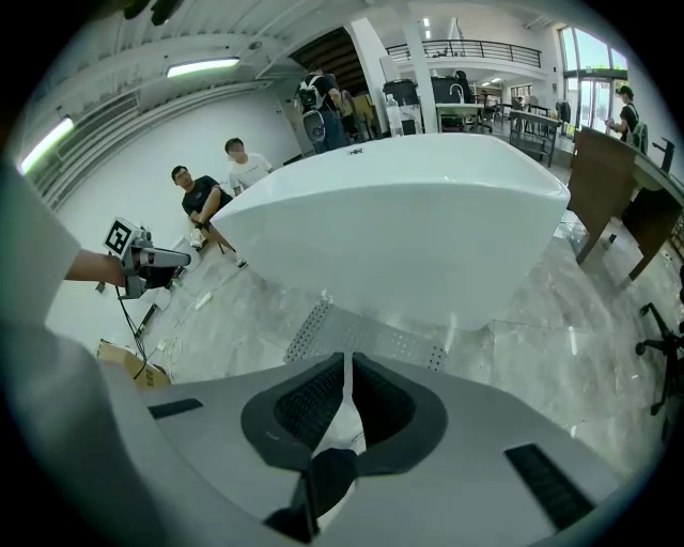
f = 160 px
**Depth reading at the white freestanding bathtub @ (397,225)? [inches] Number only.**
13.5

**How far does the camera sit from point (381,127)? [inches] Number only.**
92.6

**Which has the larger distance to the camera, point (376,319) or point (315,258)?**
point (376,319)

